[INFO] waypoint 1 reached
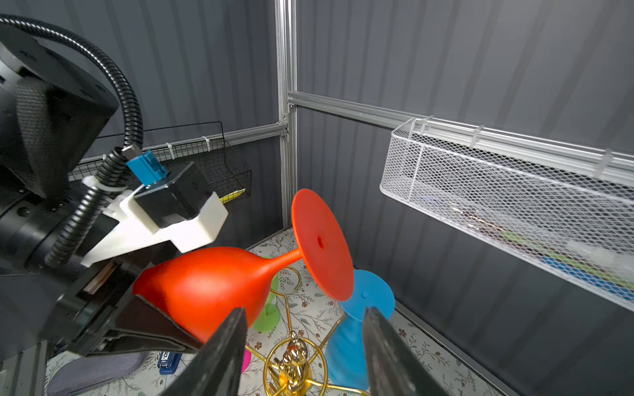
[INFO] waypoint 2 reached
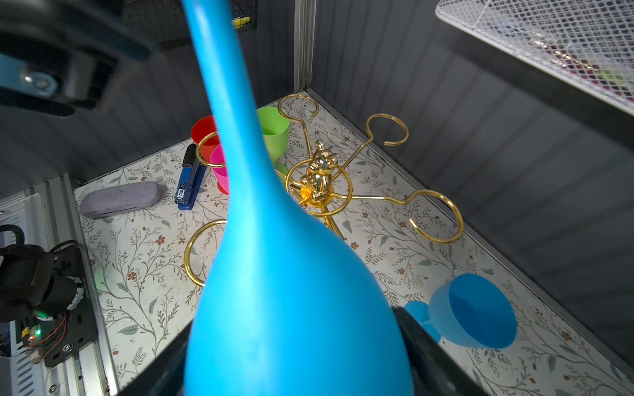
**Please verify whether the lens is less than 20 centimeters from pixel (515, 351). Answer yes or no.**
No.

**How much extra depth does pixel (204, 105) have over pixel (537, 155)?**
27.9 centimeters.

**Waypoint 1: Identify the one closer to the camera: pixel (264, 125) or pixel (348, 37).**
Pixel (348, 37).

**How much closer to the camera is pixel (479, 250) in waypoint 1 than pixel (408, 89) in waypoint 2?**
8.2 centimeters.

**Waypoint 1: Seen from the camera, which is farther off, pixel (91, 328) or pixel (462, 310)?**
Pixel (462, 310).

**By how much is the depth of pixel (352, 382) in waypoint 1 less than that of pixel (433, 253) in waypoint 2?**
16.6 centimeters.

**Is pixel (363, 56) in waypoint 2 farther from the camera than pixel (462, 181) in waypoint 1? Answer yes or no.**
Yes.

